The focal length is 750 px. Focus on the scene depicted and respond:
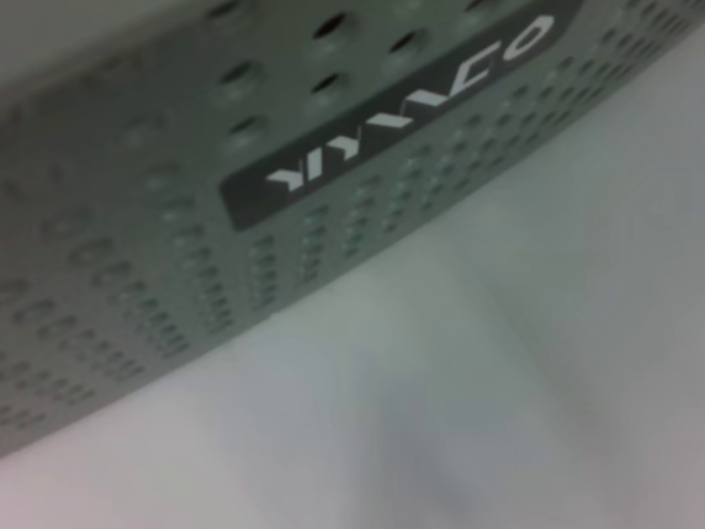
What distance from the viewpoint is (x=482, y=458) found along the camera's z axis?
0.621 feet

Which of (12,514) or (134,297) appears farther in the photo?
(12,514)

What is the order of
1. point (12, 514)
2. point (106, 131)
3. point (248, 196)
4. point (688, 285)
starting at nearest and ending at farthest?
point (106, 131), point (248, 196), point (12, 514), point (688, 285)

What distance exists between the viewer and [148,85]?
6.1cm

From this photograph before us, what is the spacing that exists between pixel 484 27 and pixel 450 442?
12.2cm

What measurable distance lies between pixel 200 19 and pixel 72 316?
57 mm

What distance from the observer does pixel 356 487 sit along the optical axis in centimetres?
18.5

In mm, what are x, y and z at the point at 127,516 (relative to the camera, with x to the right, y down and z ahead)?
(-54, 60, 179)

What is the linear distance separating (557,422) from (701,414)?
38 mm

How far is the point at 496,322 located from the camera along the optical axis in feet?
0.650

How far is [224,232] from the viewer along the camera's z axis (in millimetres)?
103

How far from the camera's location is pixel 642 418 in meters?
0.195

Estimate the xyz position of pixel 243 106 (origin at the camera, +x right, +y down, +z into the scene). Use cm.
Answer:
(-1.1, -1.5, 7.4)

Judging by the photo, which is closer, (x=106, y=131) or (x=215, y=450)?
(x=106, y=131)

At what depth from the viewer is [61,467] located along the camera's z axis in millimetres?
180

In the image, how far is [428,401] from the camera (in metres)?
0.191

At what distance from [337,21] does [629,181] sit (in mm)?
162

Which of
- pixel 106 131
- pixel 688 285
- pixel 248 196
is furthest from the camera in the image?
pixel 688 285

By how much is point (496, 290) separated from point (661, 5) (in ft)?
0.271

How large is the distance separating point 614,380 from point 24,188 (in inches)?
6.60

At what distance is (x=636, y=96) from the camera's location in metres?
0.218

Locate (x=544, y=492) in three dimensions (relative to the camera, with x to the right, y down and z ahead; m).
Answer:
(0.048, 0.057, 0.189)

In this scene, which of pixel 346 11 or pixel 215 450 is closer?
pixel 346 11
